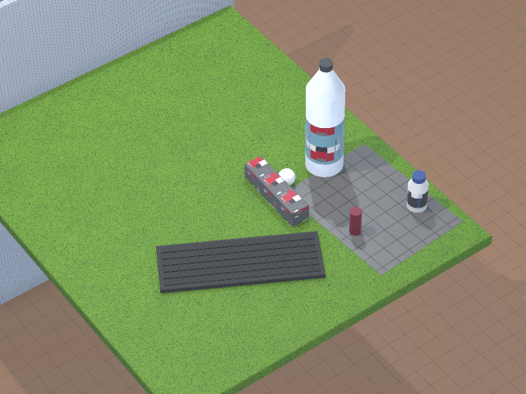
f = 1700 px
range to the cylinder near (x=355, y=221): 3.73 meters
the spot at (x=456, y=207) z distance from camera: 3.82 meters
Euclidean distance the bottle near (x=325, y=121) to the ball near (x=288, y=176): 0.16 meters
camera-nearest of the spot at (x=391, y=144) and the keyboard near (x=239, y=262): the keyboard near (x=239, y=262)
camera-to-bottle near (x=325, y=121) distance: 3.77 meters
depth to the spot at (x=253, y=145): 3.97 meters
